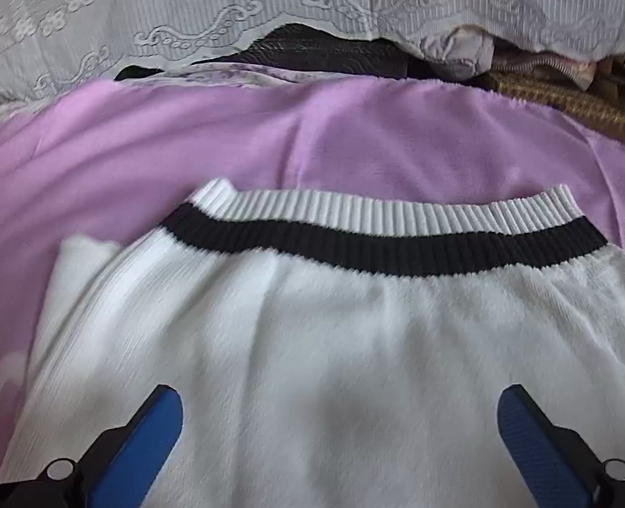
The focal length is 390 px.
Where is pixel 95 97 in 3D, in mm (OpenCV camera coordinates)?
(-223, -163, 323)

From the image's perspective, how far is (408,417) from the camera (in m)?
0.135

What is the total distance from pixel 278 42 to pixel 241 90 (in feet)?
0.564

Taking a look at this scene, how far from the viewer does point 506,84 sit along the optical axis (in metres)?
0.395

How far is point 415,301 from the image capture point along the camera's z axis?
0.181 m

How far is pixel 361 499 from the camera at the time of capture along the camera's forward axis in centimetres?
11.2

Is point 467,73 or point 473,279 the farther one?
point 467,73

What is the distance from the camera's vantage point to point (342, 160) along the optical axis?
0.266 m

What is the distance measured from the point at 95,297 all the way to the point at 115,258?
30 mm

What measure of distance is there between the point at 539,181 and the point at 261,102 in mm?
227

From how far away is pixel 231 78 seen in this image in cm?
38.2

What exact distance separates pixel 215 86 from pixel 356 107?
0.446 ft

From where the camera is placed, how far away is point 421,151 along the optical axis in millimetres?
266

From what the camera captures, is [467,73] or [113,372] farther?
[467,73]

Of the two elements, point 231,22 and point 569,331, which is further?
point 231,22

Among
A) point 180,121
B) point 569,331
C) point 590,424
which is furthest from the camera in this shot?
point 180,121

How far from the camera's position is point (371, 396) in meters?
0.144

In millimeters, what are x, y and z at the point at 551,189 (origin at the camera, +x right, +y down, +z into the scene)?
(157, -46, 217)

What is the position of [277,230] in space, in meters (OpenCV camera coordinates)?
(-0.019, -0.013, 0.204)

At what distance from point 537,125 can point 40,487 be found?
0.370 m

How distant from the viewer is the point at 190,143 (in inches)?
10.51

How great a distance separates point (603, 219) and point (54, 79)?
28.06 inches

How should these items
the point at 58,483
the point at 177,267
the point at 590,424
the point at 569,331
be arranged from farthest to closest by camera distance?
1. the point at 177,267
2. the point at 569,331
3. the point at 590,424
4. the point at 58,483
